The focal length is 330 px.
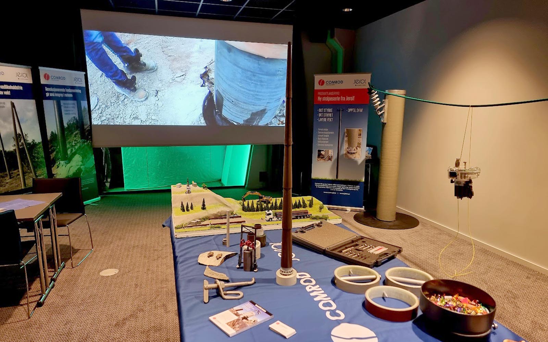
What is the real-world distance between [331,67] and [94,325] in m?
5.21

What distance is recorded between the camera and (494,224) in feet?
11.3

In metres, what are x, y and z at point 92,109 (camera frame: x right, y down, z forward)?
(-2.79, -0.94, 5.06)

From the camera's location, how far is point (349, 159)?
4.65 metres

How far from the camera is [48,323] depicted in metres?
2.25

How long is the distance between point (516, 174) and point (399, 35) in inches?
99.7

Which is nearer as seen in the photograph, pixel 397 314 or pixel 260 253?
pixel 397 314

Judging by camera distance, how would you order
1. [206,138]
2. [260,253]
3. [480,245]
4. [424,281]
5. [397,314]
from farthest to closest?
[206,138]
[480,245]
[260,253]
[424,281]
[397,314]

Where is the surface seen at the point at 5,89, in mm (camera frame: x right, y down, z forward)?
(-3339, -1017, 4078)

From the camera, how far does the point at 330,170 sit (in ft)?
15.5

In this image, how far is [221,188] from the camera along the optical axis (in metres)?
6.29

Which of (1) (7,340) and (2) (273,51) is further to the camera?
(2) (273,51)

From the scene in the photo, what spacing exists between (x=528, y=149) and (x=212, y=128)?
4.14 meters

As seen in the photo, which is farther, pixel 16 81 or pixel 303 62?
pixel 303 62

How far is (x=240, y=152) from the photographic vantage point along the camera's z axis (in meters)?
6.41

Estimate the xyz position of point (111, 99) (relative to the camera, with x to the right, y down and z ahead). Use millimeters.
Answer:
(-2459, -1080, 4977)

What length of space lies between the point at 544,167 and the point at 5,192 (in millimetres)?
5999

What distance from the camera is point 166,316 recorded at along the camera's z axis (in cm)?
234

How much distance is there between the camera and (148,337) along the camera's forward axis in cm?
211

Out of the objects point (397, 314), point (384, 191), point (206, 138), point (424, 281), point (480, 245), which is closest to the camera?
point (397, 314)

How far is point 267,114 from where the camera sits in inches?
223

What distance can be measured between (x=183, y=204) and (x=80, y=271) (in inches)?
49.7

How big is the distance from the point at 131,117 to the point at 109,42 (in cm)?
110
